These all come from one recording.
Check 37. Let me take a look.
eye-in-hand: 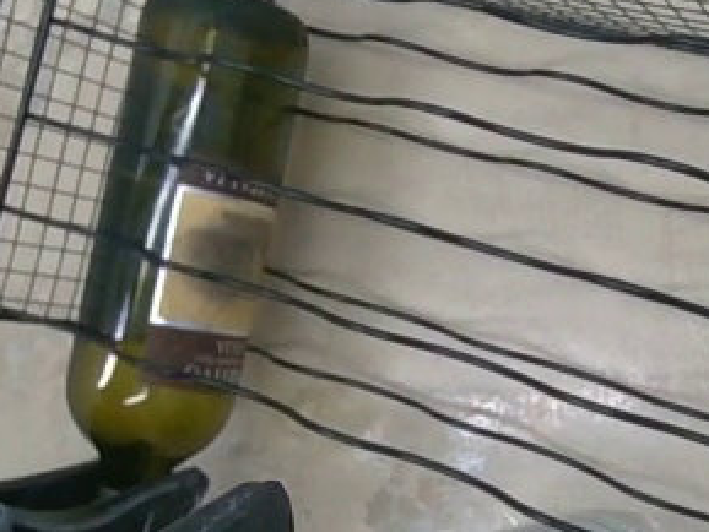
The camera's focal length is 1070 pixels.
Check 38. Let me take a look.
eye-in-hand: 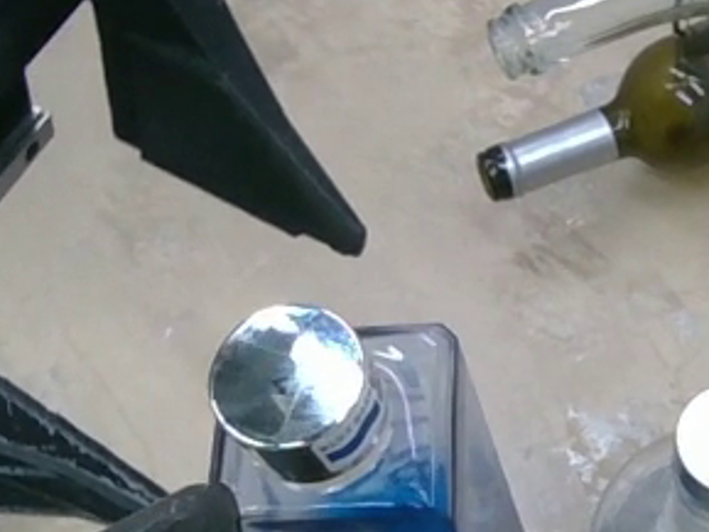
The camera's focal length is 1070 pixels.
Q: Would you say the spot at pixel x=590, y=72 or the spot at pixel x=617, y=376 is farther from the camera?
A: the spot at pixel x=590, y=72
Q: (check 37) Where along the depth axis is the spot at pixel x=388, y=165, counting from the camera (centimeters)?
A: 53.1 cm
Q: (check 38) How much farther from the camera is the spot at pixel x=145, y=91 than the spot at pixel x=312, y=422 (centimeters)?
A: 6.5 cm
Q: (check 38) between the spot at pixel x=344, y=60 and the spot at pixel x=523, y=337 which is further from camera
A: the spot at pixel x=344, y=60
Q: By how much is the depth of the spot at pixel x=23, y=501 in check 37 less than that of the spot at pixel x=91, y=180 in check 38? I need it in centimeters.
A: 22.0 cm
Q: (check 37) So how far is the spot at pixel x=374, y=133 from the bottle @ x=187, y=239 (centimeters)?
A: 11.3 cm
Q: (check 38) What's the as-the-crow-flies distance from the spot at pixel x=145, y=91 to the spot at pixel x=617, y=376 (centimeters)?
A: 32.7 cm
